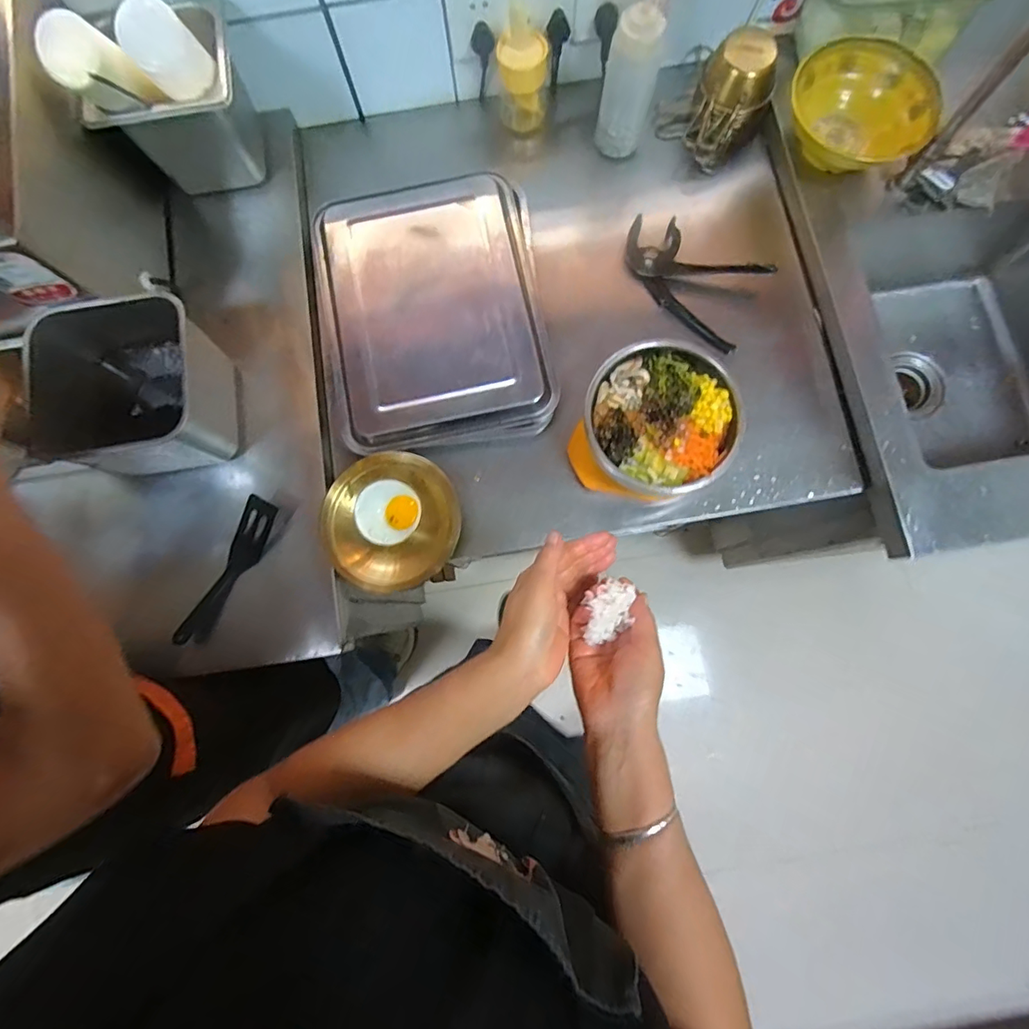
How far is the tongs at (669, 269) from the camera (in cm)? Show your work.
Edge pixels: (638, 214), (754, 275)
Real size ≈ 18.4 cm
Size in the image = √((754 - 638)² + (275 - 214)²) = 131 px
Focal length ≈ 500 px
Depth = focal length · real size / size in the image = 500 · 18.4 / 131 = 70.2 cm
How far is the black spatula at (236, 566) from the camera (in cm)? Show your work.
Edge pixels: (263, 498), (182, 646)
Real size ≈ 20.9 cm
Size in the image = √((263 - 182)² + (646 - 498)²) = 169 px
Depth = focal length · real size / size in the image = 500 · 20.9 / 169 = 61.8 cm
